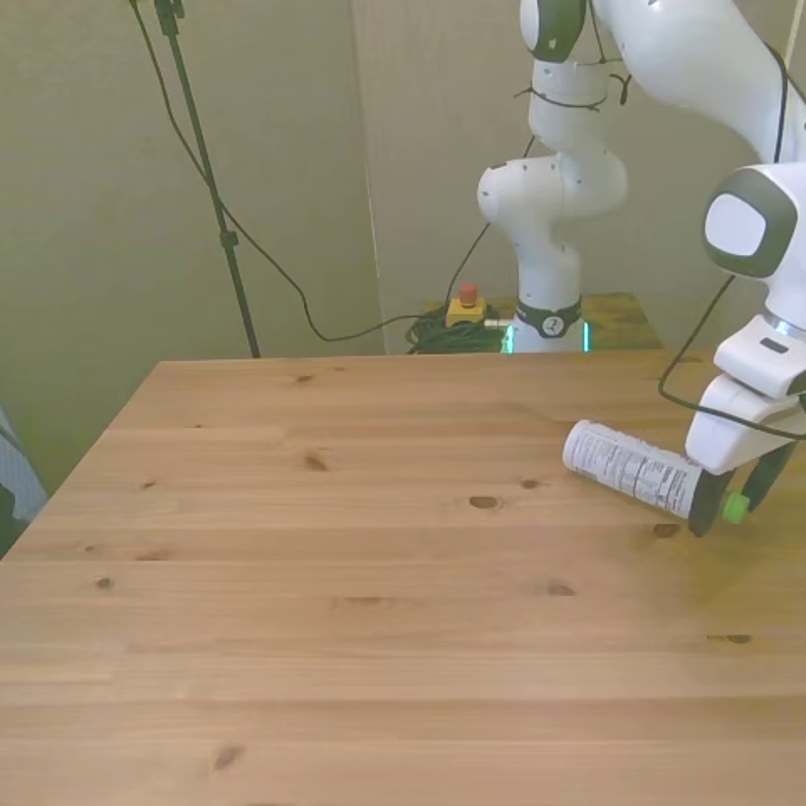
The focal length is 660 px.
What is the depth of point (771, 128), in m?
0.65
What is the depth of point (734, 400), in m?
0.52
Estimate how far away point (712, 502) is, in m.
0.60
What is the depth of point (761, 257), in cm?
53.1
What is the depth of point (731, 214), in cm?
55.3
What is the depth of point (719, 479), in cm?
58.1
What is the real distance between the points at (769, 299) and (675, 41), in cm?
27.4
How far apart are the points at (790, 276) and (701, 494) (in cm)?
20.7
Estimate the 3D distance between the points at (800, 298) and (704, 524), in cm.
22.4
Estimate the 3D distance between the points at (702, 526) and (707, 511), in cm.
2.0
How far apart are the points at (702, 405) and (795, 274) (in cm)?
12.3
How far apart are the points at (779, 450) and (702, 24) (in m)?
0.41
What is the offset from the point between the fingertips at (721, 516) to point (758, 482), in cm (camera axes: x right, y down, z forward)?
3.9, -3.3, 0.4
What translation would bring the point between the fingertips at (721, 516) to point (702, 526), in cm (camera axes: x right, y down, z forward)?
-3.3, 0.3, -3.9
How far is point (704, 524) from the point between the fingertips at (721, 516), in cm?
5.3
